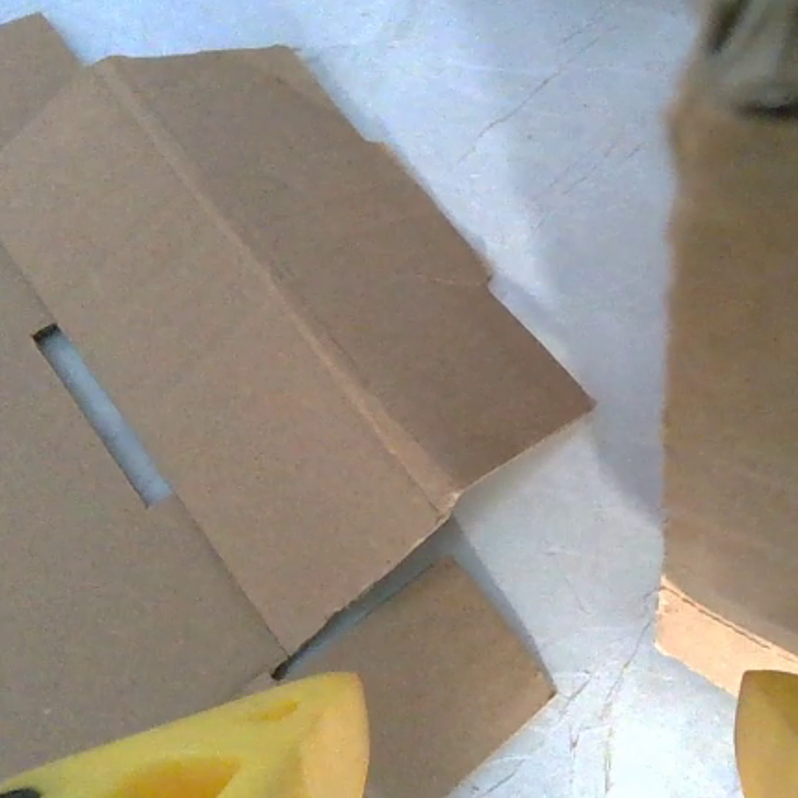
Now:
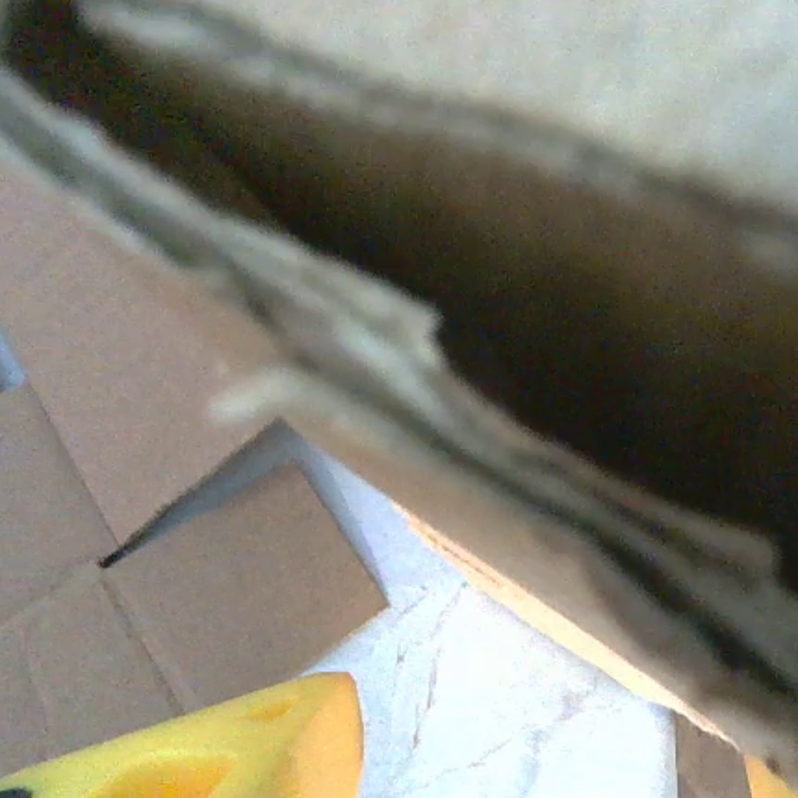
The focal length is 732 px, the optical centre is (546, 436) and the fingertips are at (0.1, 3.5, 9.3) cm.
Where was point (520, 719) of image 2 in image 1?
[695, 794]
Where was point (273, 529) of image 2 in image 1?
[439, 626]
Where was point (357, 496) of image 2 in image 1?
[514, 585]
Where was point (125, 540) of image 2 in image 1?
[295, 651]
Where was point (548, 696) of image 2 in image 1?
[719, 768]
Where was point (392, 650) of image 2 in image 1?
[564, 737]
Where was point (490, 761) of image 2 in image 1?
out of view
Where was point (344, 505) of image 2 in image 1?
[501, 596]
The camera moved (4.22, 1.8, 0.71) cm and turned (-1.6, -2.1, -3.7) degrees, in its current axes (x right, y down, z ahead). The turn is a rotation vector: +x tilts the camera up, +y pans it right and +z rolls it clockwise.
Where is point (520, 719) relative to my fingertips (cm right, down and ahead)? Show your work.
In image 1: (695, 794)
Lens distortion: small
Corrected for the turn = (695, 794) rotated by (1.6, 2.1, 3.7) degrees = (698, 781)
Shift in x = 698 - 520 = 178 px
Pixels from centre = 698 - 546 = 152 px
Depth = (focal length · move right - pixels from centre · move ahead) / shift = (732 · 4.22 - 152 · 0.71) / 178 = (3089.04 - 107.92) / 178 = 2981.12 / 178 = 16.7 cm
Right of the camera = (x - centre x) · depth / focal length = (520 - 546) · 16.7 / 732 = -0.6 cm
Down from the camera = (y - centre y) · depth / focal length = (719 - 436) · 16.7 / 732 = 6.5 cm
Offset = (right, down, depth) - fingertips = (-0.6, 6.5, 16.7) - (0.1, 3.5, 9.3) = (-0.7, 3.0, 7.4) cm
Between the fingers? no
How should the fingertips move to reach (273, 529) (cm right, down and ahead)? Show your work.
In image 1: (439, 626)
Lens distortion: small
Corrected for the turn = (439, 626) rotated by (1.6, 2.1, 3.7) degrees = (456, 597)
Shift in x = 456 - 273 = 183 px
Pixels from centre = 456 - 546 = -90 px
Depth = (focal length · move right - pixels from centre · move ahead) / shift = (732 · 4.22 - (-90) · 0.71) / 183 = (3089.04 - (-63.9)) / 183 = 3152.94 / 183 = 17.2 cm
Right of the camera = (x - centre x) · depth / focal length = (273 - 546) · 17.2 / 732 = -6.4 cm
Down from the camera = (y - centre y) · depth / focal length = (529 - 436) · 17.2 / 732 = 2.2 cm
Offset = (right, down, depth) - fingertips = (-6.4, 2.2, 17.2) - (0.1, 3.5, 9.3) = (-6.5, -1.3, 7.9) cm
Between the fingers? no
